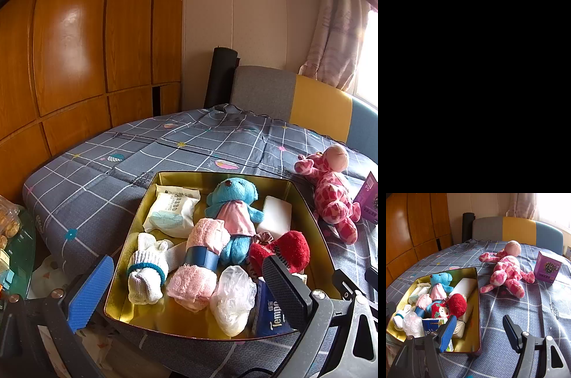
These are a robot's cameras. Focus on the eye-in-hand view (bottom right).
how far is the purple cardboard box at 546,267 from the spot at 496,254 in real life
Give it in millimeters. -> Best guess: 240 millimeters.
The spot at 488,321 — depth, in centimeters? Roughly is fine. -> Approximately 20 centimeters.
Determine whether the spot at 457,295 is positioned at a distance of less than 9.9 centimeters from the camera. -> No.
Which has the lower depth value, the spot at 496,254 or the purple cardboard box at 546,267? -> The purple cardboard box at 546,267 is nearer.
